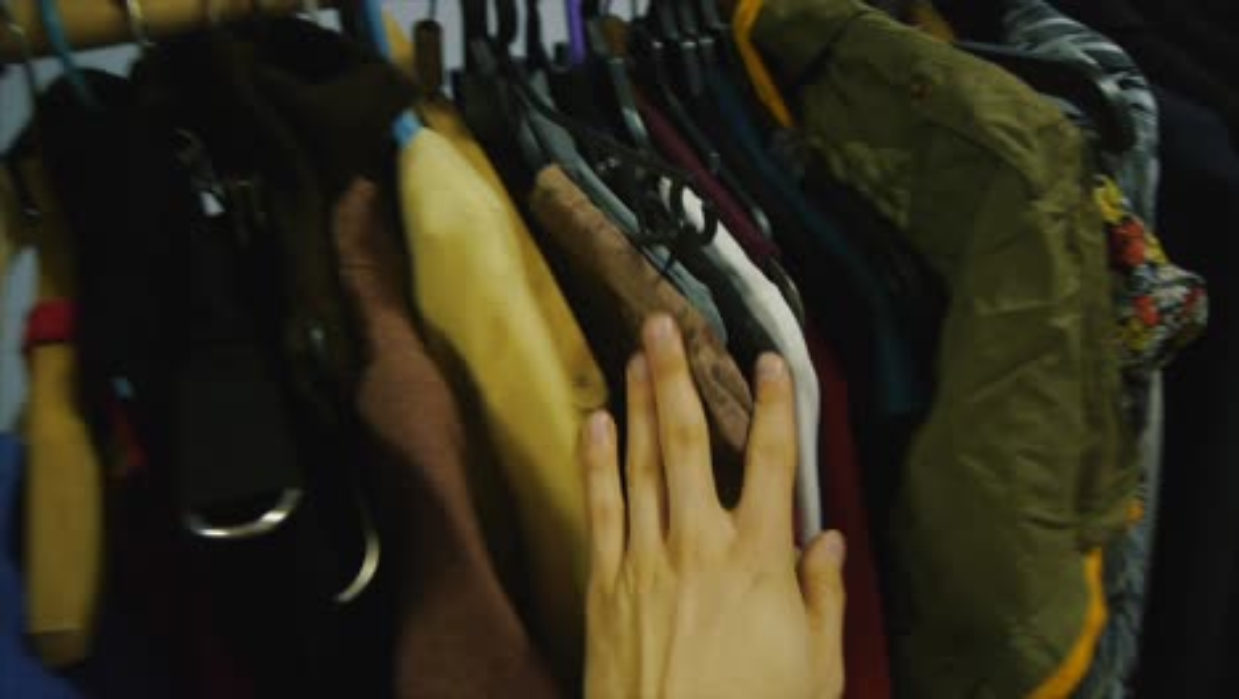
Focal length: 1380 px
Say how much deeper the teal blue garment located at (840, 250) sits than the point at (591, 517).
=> It's 12.4cm farther away.
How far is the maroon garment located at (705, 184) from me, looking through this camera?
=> The depth is 91.6cm.
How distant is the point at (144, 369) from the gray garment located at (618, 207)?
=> 30.9cm
